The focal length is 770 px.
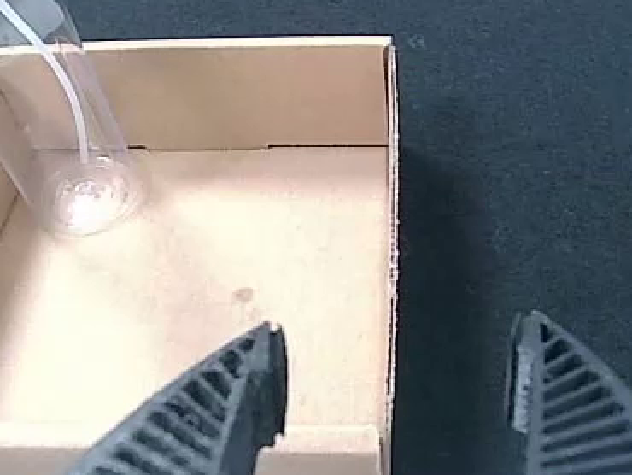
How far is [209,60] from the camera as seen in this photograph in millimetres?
256

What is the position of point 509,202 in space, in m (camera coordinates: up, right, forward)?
(0.012, 0.068, 0.267)

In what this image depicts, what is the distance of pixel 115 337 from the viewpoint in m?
0.252

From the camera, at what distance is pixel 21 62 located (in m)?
0.223

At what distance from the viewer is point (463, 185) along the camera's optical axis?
0.273 meters

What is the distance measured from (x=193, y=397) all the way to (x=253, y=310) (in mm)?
147

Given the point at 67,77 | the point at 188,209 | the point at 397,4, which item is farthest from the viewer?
the point at 397,4

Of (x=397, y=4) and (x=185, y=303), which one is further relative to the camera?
(x=397, y=4)

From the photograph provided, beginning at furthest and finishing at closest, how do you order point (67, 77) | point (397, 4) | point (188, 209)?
point (397, 4)
point (188, 209)
point (67, 77)

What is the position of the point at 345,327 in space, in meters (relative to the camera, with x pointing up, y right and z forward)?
(-0.028, 0.009, 0.243)

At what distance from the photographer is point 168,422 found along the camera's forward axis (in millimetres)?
99

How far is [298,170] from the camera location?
11.12 inches

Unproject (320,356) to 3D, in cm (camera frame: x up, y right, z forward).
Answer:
(-3.6, 0.1, 23.9)

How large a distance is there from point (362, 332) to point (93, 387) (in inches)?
3.33

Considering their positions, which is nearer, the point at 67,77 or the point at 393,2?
the point at 67,77

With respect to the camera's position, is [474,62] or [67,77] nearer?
[67,77]

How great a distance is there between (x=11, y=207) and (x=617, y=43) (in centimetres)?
24.1

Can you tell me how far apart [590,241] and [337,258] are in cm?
8.4

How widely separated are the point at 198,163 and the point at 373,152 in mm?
65

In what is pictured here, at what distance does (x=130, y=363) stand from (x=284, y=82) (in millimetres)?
104

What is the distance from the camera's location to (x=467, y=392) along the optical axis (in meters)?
0.229

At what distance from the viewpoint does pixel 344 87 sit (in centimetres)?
26.2

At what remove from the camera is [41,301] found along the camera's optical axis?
0.263m
